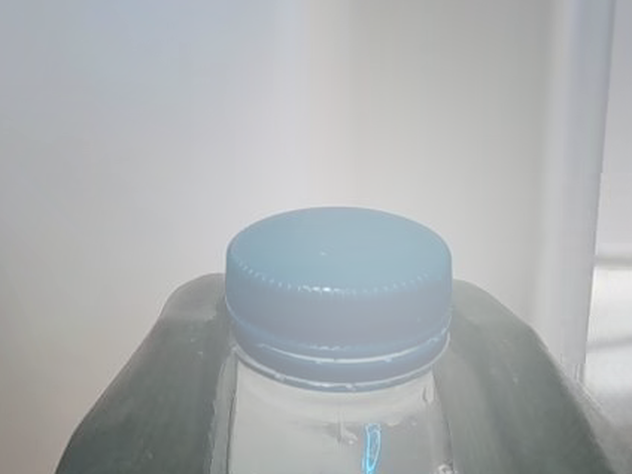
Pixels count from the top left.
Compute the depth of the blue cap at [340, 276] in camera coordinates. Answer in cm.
7.1 cm
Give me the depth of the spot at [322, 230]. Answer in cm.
8.4 cm
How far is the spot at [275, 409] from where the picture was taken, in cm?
7.5 cm
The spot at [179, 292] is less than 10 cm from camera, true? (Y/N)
Y
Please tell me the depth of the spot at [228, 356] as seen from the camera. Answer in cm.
7.4 cm
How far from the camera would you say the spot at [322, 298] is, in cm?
6.7 cm
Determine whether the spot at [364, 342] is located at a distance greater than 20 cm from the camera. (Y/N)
N
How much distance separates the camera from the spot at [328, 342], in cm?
6.8 cm
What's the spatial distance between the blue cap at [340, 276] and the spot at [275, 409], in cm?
1.9 cm
